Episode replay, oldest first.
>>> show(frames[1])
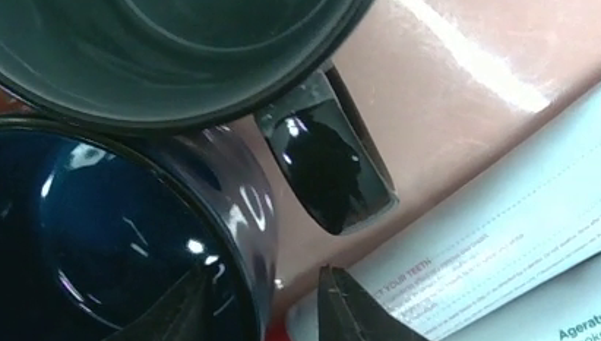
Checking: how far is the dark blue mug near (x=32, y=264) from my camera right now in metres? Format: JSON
{"estimate_m": 0.180}
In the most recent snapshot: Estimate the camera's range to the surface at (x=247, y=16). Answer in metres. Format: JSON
{"estimate_m": 0.182}
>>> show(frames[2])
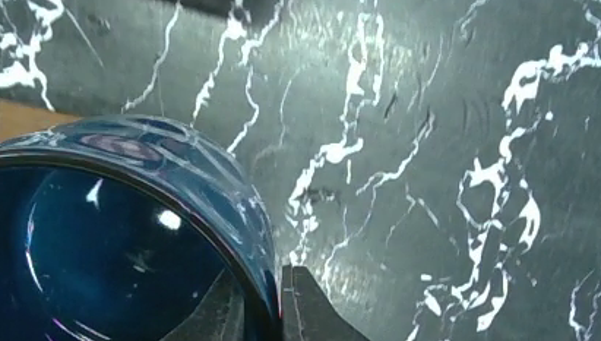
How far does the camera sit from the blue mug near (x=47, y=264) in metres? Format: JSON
{"estimate_m": 0.174}
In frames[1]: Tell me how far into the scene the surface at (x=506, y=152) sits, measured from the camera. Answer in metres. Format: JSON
{"estimate_m": 0.195}
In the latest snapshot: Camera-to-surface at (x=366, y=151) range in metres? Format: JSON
{"estimate_m": 0.335}
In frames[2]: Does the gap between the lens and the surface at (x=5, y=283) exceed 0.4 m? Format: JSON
{"estimate": false}
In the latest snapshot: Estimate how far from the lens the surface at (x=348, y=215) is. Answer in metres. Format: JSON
{"estimate_m": 0.339}
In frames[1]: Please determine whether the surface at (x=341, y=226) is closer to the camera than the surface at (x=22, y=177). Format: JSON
{"estimate": true}
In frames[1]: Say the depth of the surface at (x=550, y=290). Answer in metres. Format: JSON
{"estimate_m": 0.188}
